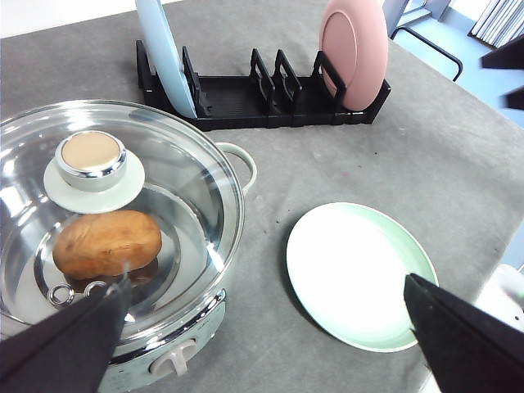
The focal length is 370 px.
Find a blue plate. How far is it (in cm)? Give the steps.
Position in the image: (160, 45)
Edge pixels: (153, 62), (178, 54)
Apparent span = √((178 - 153)² + (62 - 54)²) = 26 px
Real span ≈ 3.2 cm
Depth = focal length × real span / apparent span = 370 × 3.2 / 26 = 45.5 cm
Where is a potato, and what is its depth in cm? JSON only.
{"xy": [113, 243], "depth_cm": 33.4}
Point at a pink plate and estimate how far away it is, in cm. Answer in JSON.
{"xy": [354, 32], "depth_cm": 55.7}
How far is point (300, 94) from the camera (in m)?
0.616
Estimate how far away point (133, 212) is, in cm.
36.0
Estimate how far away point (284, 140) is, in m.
0.624
